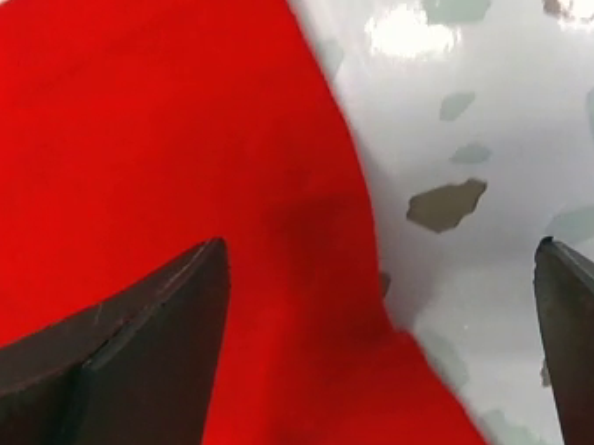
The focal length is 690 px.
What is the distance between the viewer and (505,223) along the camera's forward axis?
0.507 ft

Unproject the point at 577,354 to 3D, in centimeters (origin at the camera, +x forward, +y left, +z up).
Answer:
(11.3, -4.8, -2.3)

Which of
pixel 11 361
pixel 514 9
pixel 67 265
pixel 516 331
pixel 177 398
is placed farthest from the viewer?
pixel 67 265

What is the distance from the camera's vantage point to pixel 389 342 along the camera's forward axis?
170mm

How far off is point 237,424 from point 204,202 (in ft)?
0.20

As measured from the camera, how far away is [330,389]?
17.7cm

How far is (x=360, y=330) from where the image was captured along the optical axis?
0.560ft

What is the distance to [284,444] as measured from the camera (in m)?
0.18

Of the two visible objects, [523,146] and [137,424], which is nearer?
[137,424]

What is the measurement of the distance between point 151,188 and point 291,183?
0.116 ft

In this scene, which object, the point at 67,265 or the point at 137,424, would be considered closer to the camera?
the point at 137,424

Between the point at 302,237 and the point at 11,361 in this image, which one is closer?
the point at 11,361

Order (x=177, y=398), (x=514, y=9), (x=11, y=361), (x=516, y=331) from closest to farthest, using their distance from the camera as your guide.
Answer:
(x=11, y=361)
(x=177, y=398)
(x=514, y=9)
(x=516, y=331)

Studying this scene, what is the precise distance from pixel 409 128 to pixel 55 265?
0.10 meters

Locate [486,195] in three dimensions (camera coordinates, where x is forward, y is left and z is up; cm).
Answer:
(15.4, -4.3, 0.6)

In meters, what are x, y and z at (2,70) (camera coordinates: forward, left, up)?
(0.174, 0.071, 0.037)

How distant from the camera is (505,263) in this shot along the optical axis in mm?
157

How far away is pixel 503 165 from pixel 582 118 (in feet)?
0.07

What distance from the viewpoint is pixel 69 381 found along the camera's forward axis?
8.2 cm

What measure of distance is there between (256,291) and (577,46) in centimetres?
9.5

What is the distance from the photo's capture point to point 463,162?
153 millimetres

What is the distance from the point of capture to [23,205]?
0.18 m

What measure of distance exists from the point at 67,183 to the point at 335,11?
8.0 centimetres
